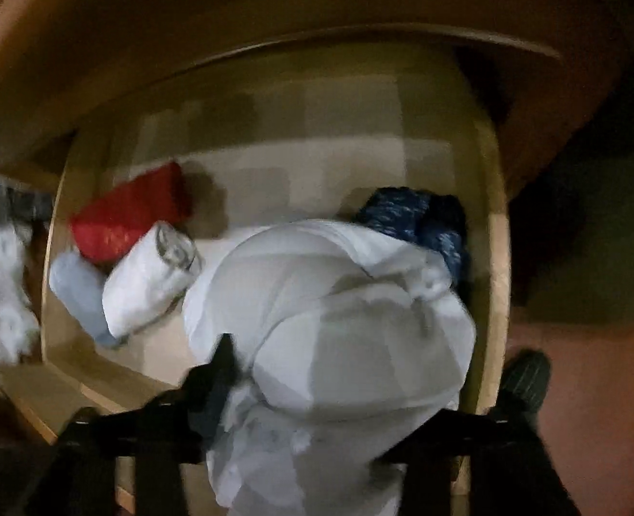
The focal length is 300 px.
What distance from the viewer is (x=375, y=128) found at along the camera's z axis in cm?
21.4

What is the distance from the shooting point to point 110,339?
8.66 inches

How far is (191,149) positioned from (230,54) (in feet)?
0.611

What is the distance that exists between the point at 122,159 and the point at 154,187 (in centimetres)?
11.9

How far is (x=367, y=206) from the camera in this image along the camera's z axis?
6.84 inches

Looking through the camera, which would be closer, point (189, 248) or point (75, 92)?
point (75, 92)

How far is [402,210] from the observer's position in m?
0.162

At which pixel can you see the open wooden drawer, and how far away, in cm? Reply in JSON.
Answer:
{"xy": [497, 266], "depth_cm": 12.0}

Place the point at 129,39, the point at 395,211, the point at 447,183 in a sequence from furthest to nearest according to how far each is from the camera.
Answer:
the point at 447,183, the point at 395,211, the point at 129,39

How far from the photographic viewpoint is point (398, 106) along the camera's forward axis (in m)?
0.212

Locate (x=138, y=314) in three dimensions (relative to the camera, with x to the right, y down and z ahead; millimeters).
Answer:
(-135, 43, 194)

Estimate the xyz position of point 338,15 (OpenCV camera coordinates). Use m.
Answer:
(0.009, -0.076, 0.070)

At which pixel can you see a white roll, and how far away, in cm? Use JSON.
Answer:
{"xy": [150, 276], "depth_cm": 18.9}

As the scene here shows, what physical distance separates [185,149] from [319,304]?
0.234 metres

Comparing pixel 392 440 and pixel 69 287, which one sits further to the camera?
pixel 69 287

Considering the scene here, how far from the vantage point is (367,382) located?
80 mm

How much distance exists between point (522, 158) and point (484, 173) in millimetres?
37

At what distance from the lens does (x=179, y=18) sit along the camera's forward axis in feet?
0.210

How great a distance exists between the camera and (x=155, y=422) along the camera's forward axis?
0.062 meters
